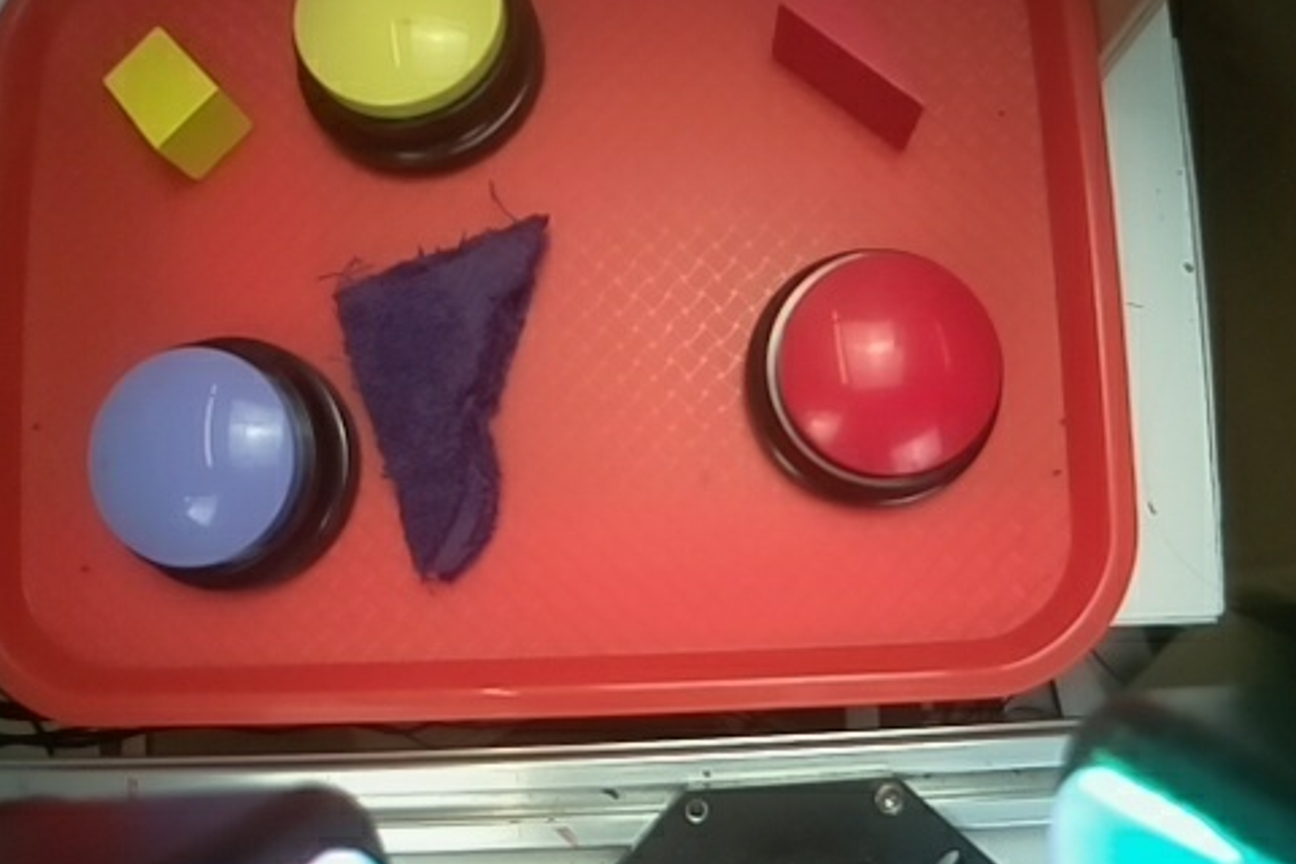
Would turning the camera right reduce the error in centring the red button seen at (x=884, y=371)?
yes
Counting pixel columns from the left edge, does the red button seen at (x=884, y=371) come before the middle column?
no
